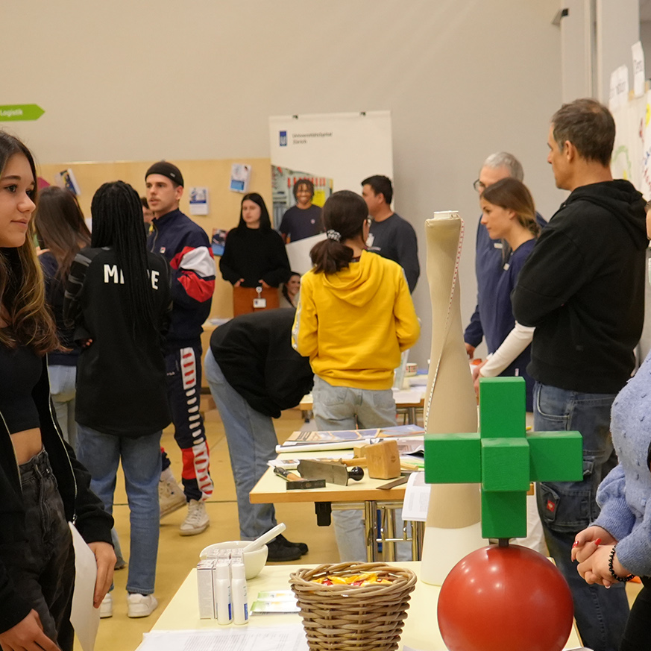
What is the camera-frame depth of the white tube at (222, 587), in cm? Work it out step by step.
Opposite edges: (221, 558), (222, 624)
Actual span parallel to the image plane ≈ 12.5 cm
Apparent span = √((222 − 221)² + (624 − 558)²) = 66 px
Focal length ≈ 1080 px
Distance = focal length × actual span / apparent span = 1080 × 12.5 / 66 = 204.5 cm
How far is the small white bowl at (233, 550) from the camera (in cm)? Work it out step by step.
Opposite edges: (206, 546), (260, 571)
Actual span parallel to the image plane ≈ 12.5 cm
Apparent span = √((260 − 206)² + (571 − 546)²) = 60 px
Distance = focal length × actual span / apparent span = 1080 × 12.5 / 60 = 225.0 cm
